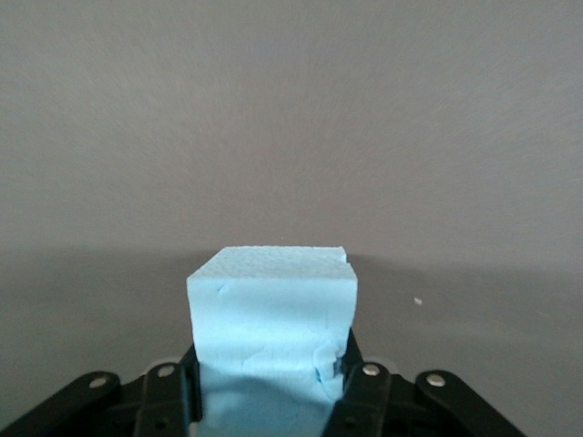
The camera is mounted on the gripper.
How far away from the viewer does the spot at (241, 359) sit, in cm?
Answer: 13.6 cm
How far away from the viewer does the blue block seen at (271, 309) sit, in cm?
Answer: 13.3 cm
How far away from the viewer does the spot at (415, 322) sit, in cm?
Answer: 21.1 cm
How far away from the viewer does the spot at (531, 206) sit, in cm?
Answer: 20.2 cm
